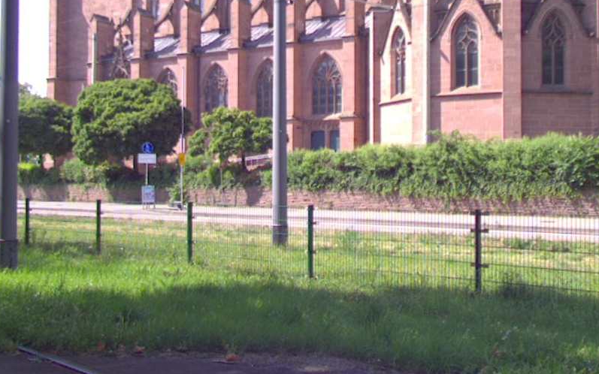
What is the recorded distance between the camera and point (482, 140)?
33.3 metres

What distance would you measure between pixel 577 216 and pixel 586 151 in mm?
2573

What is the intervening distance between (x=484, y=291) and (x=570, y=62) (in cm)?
3310

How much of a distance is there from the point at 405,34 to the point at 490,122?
7212 millimetres

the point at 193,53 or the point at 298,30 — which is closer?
the point at 298,30

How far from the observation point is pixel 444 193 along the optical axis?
33.5 meters

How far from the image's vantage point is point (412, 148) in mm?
35326

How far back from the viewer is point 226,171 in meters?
43.5

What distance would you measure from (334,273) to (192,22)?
5268 centimetres

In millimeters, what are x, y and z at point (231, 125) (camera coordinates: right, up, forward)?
(-3879, 3446, 42436)

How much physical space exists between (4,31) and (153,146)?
3579cm

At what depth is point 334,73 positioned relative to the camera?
183 ft

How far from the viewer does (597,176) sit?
94.9 feet

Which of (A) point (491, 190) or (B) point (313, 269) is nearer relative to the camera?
(B) point (313, 269)

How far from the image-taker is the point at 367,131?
5417 centimetres

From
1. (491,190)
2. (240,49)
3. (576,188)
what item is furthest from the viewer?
(240,49)

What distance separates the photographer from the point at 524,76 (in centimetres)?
3853

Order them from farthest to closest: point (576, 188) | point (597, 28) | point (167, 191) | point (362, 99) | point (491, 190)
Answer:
point (362, 99), point (167, 191), point (597, 28), point (491, 190), point (576, 188)

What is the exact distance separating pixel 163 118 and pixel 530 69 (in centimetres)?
2197

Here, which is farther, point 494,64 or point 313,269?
point 494,64

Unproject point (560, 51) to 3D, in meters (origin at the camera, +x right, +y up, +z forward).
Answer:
(13.66, 6.92, 39.13)

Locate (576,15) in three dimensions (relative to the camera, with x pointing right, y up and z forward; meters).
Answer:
(14.60, 8.80, 39.30)

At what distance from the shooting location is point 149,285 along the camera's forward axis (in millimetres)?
10595
